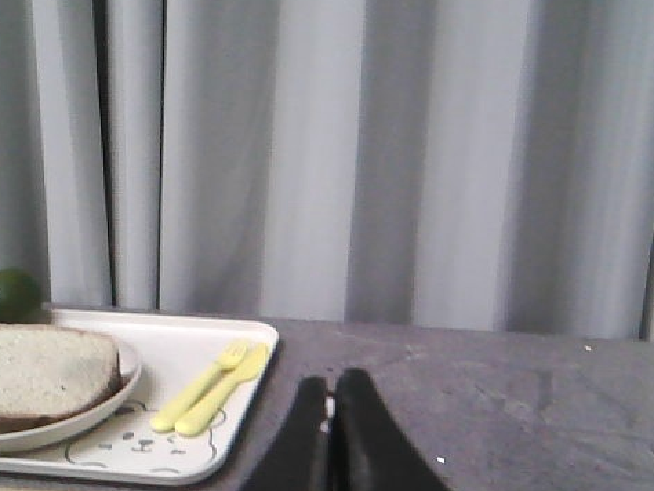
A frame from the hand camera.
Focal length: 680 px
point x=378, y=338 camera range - 73.5 centimeters.
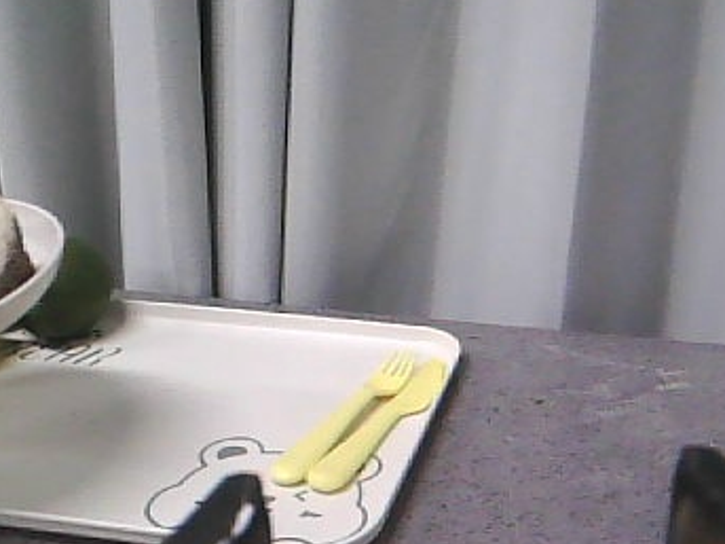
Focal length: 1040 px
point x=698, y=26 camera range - 71.2 centimeters.
